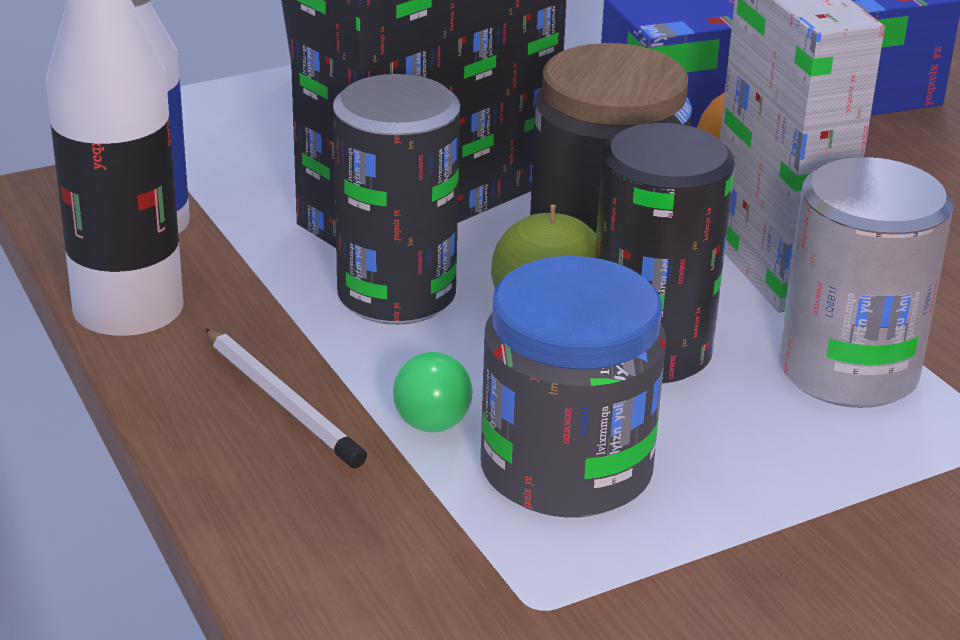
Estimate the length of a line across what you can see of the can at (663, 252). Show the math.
True size ≈ 6.4 cm
Edges: (596, 245), (723, 259)
Size in the image = sqrt((723 - 596)^2 + (259 - 245)^2) = 128 px
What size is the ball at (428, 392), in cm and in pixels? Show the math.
True size ≈ 3.9 cm
Edges: (392, 392), (472, 392)
Size in the image = 472 - 392 = 80 px
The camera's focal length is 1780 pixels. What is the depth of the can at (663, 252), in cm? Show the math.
Distance from the camera = focal length * true size / size in the image = 1780 * 6.4 / 128 = 89.0 cm
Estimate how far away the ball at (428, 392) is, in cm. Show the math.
Distance from the camera = focal length * true size / size in the image = 1780 * 3.9 / 80 = 86.8 cm
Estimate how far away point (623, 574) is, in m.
0.798
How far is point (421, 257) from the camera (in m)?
0.942
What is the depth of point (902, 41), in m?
1.174
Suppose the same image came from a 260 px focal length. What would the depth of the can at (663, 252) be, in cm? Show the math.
Distance from the camera = focal length * true size / size in the image = 260 * 6.4 / 128 = 13.0 cm
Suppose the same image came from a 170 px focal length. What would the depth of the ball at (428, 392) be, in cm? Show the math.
Distance from the camera = focal length * true size / size in the image = 170 * 3.9 / 80 = 8.3 cm
